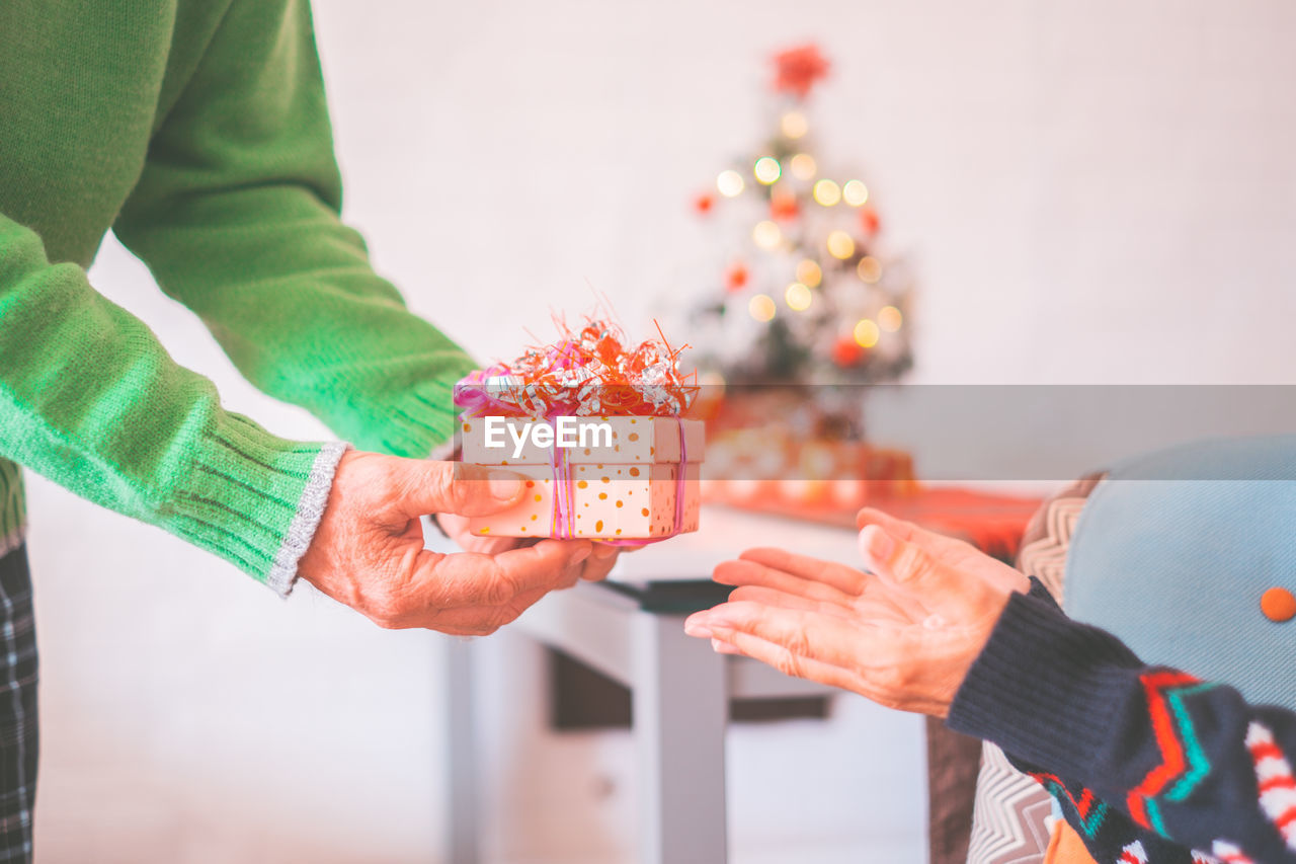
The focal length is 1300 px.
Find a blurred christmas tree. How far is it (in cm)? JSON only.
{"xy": [799, 261], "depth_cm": 150.5}
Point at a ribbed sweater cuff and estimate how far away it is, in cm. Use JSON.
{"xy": [1045, 687], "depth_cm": 66.2}
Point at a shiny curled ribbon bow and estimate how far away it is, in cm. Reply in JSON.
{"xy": [582, 379], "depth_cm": 76.8}
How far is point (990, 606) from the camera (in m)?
0.665
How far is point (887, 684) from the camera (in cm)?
67.2
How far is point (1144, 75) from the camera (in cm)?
201.0
